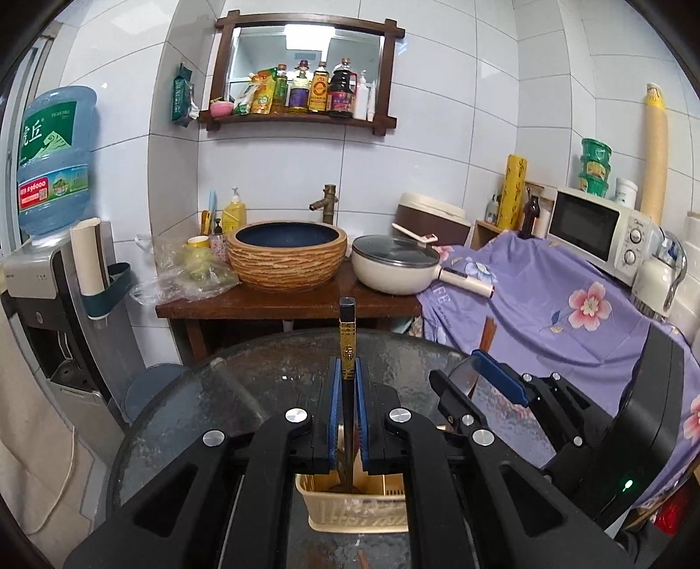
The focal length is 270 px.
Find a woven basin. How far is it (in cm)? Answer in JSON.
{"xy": [273, 255], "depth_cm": 67.0}
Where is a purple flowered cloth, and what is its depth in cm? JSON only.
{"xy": [562, 317], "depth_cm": 66.6}
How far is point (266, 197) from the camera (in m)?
0.989
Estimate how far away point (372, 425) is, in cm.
7.5
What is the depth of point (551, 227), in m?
0.840
